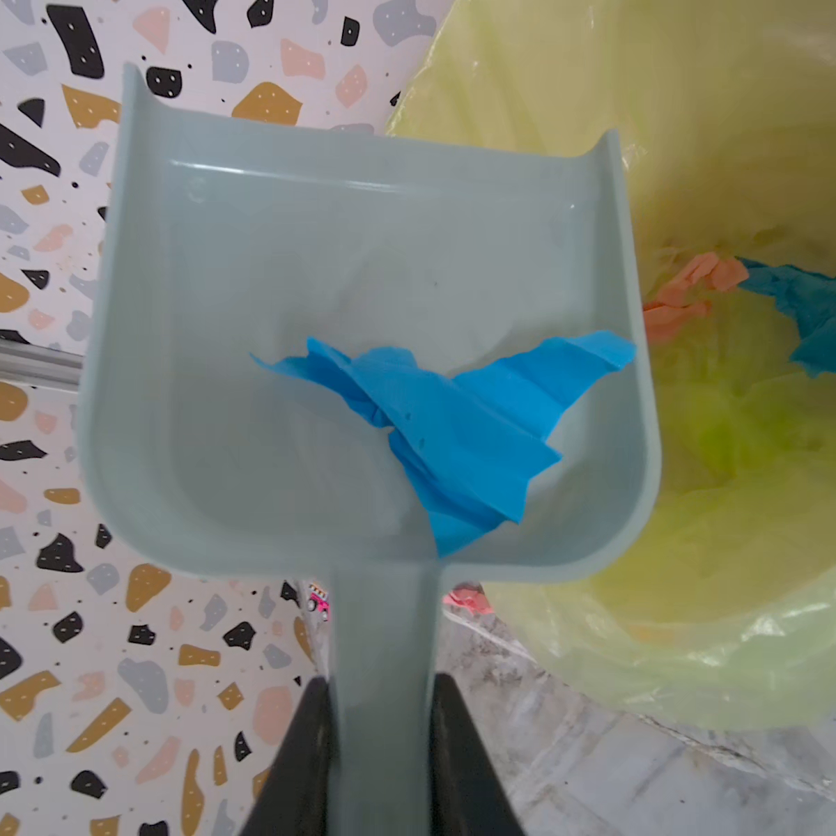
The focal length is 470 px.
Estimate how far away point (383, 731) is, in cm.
8.0
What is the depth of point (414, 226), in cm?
13.1
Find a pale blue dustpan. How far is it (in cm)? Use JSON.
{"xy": [279, 236], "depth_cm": 12.7}
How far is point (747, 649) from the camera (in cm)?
10.3
